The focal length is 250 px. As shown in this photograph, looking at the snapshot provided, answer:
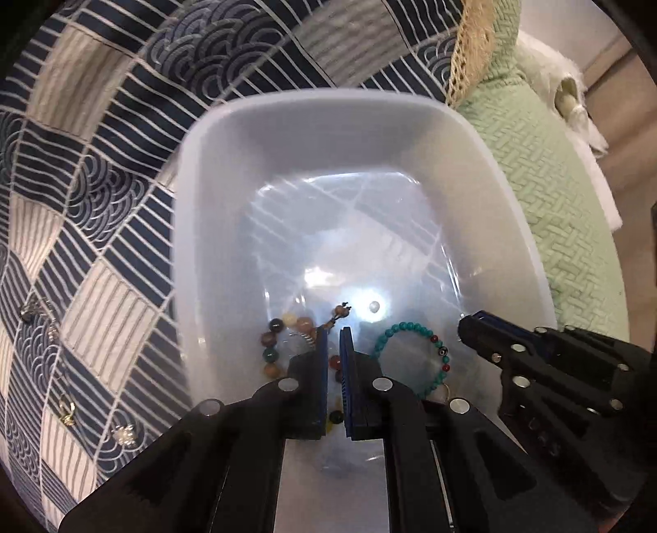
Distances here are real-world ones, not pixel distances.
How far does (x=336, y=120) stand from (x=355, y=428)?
0.18 meters

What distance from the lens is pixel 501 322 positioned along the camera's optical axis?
12.1 cm

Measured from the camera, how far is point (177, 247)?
0.10 meters

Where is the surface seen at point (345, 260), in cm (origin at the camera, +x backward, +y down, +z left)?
(-18.3, -0.9, -1.3)

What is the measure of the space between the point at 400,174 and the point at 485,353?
16.8cm

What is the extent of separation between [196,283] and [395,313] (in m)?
0.13

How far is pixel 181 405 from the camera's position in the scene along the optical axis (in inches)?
5.13

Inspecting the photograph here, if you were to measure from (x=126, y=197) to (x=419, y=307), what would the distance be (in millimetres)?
252

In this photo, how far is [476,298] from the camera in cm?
17.7

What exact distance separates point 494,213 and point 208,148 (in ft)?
0.63

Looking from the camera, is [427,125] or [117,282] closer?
[117,282]

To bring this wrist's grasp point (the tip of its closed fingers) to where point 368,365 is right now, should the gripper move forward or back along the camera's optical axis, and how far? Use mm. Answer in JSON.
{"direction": "back", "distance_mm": 37}

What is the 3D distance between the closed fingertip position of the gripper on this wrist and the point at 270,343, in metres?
0.04

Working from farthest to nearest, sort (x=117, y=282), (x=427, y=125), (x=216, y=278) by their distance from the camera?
1. (x=427, y=125)
2. (x=117, y=282)
3. (x=216, y=278)

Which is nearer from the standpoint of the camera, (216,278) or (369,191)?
(216,278)

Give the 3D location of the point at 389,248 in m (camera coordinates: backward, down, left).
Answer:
(-0.191, -0.019, -0.048)

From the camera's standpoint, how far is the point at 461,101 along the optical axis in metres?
0.15

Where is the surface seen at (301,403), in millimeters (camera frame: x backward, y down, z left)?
(-75, 43, 8)

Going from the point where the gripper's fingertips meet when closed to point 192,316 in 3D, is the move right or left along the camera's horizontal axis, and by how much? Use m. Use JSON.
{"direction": "left", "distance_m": 0.056}

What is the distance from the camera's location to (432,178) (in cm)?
19.7

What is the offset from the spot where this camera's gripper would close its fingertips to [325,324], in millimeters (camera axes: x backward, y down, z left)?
(-34, -1, 1)

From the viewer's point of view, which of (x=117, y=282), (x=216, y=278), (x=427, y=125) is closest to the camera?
(x=216, y=278)

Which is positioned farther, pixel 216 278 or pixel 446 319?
pixel 446 319

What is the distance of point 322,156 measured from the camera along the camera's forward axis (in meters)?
0.18

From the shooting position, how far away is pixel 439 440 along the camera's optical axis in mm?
61

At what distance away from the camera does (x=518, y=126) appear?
17.4cm

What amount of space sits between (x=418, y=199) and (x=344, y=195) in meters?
0.07
